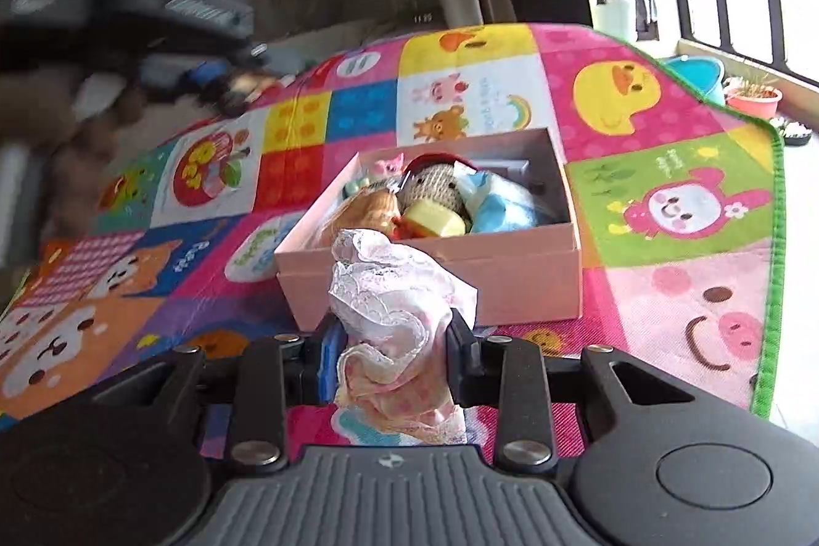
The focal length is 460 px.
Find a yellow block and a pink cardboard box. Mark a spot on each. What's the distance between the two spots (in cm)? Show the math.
Yellow block: pixel (437, 217), depth ≈ 27.6 cm
Pink cardboard box: pixel (523, 285), depth ≈ 26.7 cm
Gap across the image ≈ 6.6 cm
Depth gap = 27.6 − 26.7 = 0.9 cm
Distance = √(gap across the image² + depth gap²) = √(6.6² + 0.9²) = 6.7 cm
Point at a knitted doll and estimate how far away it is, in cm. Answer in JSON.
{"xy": [434, 180], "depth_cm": 36.5}
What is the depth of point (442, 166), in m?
0.378
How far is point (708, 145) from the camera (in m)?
0.407
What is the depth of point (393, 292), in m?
0.125
